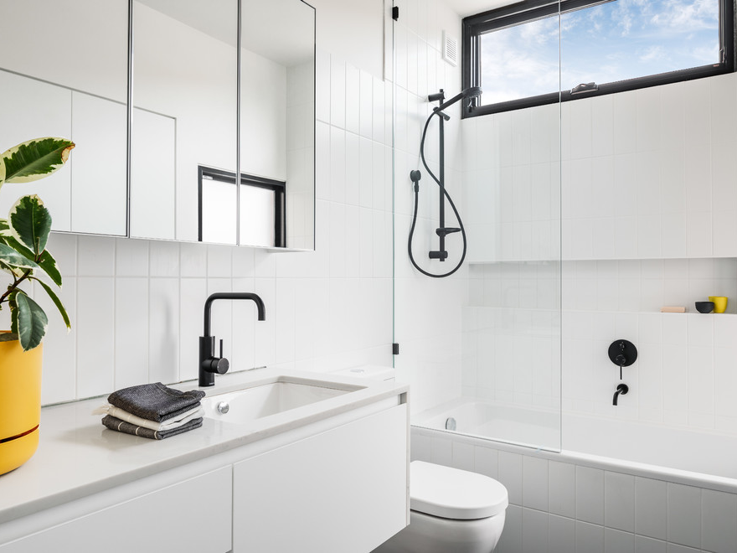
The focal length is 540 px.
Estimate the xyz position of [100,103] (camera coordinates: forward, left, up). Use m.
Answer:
(1.22, 0.62, 0.40)

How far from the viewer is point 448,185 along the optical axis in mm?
2365

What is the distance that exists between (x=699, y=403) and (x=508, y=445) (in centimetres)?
119

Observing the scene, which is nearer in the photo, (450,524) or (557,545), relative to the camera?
(450,524)

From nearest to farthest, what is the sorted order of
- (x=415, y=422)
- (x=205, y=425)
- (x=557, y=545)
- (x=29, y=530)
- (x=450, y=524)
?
(x=29, y=530) → (x=205, y=425) → (x=450, y=524) → (x=557, y=545) → (x=415, y=422)

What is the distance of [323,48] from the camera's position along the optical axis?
6.87 ft

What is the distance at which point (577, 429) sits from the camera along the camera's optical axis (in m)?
2.82

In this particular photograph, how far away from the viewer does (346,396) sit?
1.32 meters

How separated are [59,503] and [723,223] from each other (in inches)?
113

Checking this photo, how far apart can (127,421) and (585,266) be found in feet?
8.48

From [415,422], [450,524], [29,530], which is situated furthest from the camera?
[415,422]

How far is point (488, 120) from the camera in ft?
7.48

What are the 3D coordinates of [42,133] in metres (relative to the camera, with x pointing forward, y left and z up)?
(1.13, 0.69, 0.30)

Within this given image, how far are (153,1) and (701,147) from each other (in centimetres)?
252

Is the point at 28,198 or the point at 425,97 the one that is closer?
the point at 28,198

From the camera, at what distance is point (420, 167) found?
2.44m

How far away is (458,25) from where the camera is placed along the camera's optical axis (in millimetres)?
2751

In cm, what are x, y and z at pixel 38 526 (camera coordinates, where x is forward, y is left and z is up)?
(70, 44, -33)

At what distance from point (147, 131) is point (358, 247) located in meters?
1.11

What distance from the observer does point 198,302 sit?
5.12 ft

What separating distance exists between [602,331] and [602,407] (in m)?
0.40

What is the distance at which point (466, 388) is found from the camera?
2278mm

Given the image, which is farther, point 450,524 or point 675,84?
point 675,84
